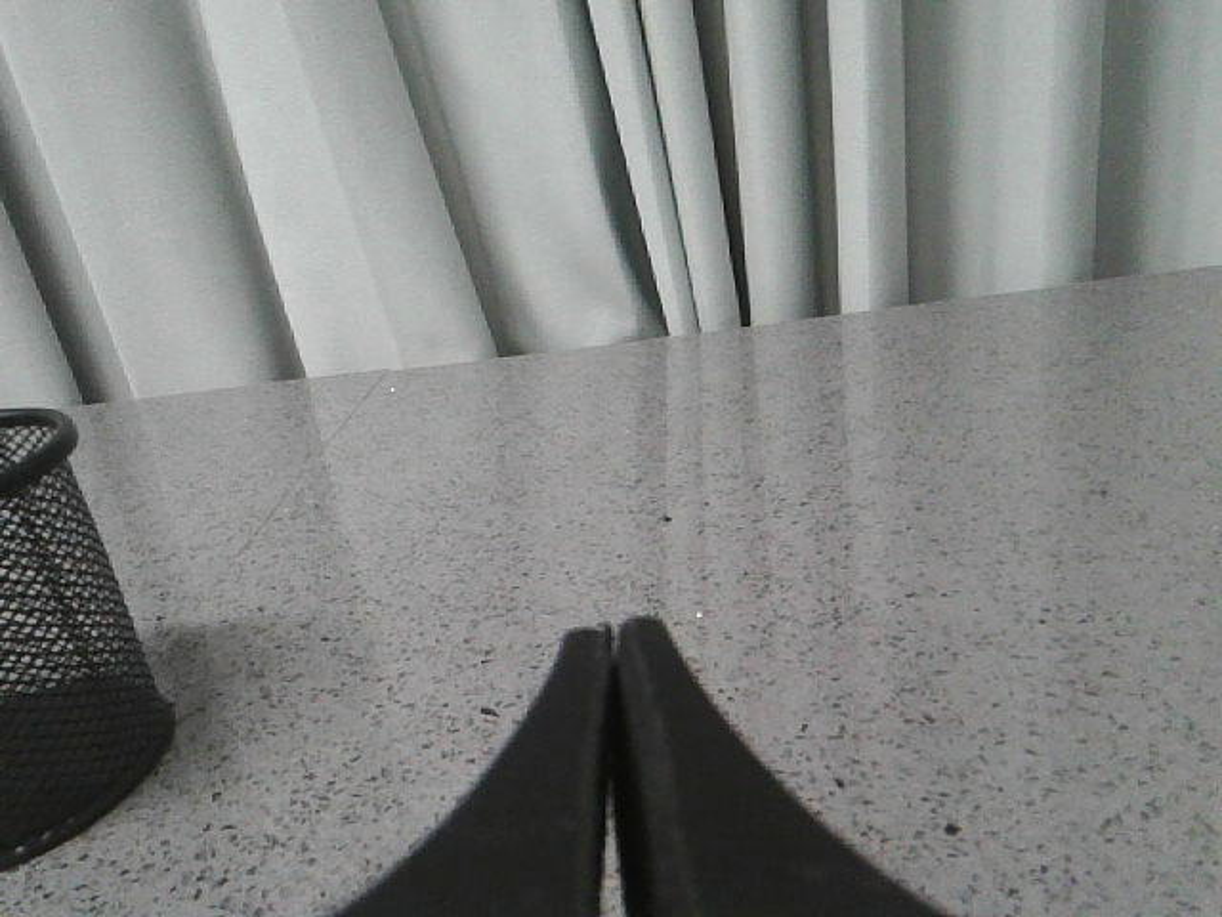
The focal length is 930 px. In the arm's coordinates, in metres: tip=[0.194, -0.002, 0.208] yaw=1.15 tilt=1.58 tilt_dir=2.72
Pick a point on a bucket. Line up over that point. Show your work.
Bucket: at (60, 650)
Spot straight below the gripper: below the image
Error right in the image ~ -0.152 m
Error up in the image ~ 0.113 m
Image right, in the arm's axes = (cos(yaw), sin(yaw)) = (cos(1.15), sin(1.15)) = (0.408, 0.913)
Image up, in the arm's axes = (-sin(yaw), cos(yaw)) = (-0.913, 0.408)
Move = error right * image right + error up * image up = -0.152 * (0.408, 0.913) + 0.113 * (-0.913, 0.408) = (-0.165, -0.093) m
New position = tip + move = (0.194, -0.002) + (-0.165, -0.093) = (0.029, -0.095) m
Distance to move = sqrt((-0.165)**2 + (-0.093)**2) = 0.189 m
Already lined up (within 0.02 m)? 0.189 >= 0.02, so no
